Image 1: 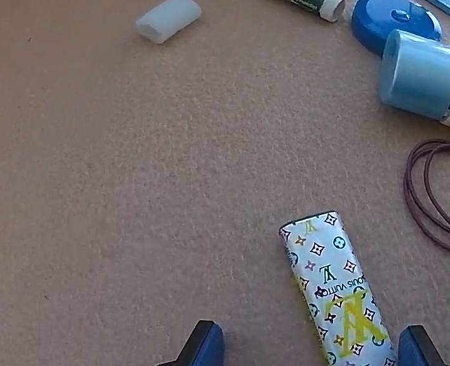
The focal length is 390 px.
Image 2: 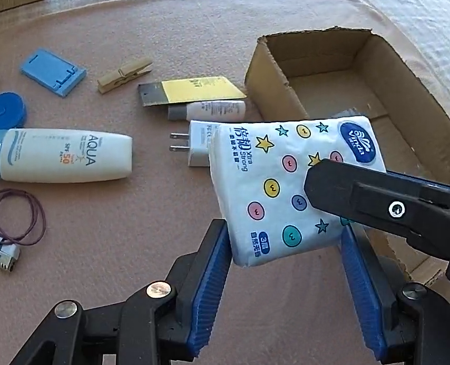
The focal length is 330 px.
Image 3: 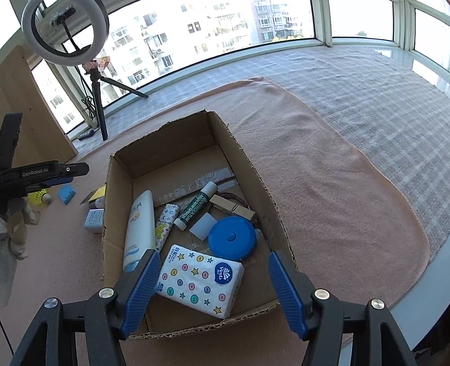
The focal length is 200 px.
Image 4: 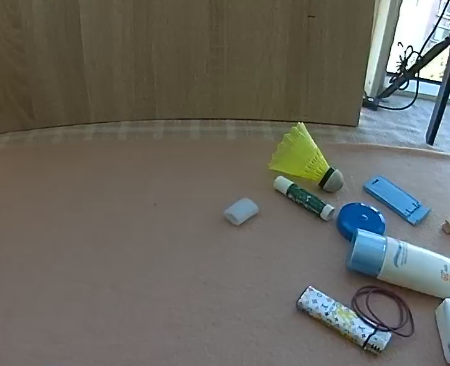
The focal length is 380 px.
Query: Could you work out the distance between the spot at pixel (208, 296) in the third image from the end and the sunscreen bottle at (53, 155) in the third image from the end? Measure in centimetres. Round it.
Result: ~20 centimetres
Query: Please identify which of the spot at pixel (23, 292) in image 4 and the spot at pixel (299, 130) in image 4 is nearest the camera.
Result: the spot at pixel (23, 292) in image 4
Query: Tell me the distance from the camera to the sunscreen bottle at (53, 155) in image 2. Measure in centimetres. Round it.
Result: ~23 centimetres
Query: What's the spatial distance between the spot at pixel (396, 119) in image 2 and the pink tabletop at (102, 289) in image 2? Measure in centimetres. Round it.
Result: ~35 centimetres
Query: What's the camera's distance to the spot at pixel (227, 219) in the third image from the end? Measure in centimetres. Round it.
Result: ~12 centimetres
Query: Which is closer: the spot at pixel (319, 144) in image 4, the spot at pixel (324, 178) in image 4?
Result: the spot at pixel (324, 178) in image 4
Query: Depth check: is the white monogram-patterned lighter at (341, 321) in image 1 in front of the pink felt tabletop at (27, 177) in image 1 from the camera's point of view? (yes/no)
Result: yes
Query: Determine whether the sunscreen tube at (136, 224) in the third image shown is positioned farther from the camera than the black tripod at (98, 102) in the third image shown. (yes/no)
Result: no
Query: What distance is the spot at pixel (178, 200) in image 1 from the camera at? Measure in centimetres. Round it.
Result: ~15 centimetres
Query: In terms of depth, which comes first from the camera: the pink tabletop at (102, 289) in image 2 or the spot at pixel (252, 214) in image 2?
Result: the spot at pixel (252, 214) in image 2
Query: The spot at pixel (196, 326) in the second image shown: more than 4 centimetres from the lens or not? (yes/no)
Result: yes
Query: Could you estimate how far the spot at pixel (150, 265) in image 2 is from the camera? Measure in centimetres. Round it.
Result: ~23 centimetres
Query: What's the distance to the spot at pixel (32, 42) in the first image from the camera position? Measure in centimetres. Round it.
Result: ~20 centimetres
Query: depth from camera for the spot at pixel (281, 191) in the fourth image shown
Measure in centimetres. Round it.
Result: ~41 centimetres
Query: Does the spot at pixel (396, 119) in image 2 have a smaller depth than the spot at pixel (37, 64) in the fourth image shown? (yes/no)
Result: yes
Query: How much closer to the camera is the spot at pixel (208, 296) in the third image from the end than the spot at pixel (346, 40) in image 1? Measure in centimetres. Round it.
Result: 10 centimetres
